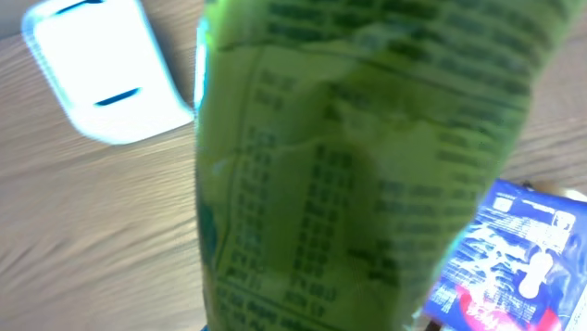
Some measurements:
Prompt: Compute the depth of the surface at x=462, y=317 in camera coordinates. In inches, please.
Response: 8.7 in

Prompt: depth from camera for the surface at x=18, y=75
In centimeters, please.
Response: 35.8 cm

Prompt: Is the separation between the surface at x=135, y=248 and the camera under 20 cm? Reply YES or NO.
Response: NO

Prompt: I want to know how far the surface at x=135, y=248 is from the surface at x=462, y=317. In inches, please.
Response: 12.8 in

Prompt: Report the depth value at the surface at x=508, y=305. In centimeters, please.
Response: 20.8 cm

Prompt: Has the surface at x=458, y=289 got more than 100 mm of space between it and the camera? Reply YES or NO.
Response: YES

